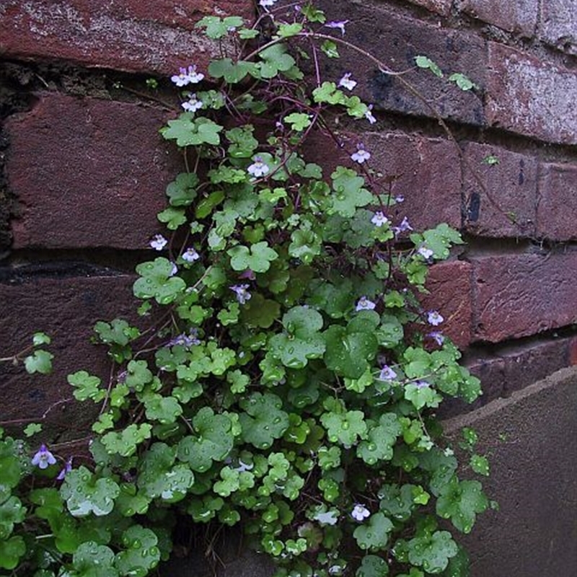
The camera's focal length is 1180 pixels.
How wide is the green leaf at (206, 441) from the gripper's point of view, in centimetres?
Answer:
2.6
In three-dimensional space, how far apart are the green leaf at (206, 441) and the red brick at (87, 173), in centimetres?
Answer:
12.6
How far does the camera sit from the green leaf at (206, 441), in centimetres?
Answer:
50.9
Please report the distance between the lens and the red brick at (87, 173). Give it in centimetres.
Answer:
51.3
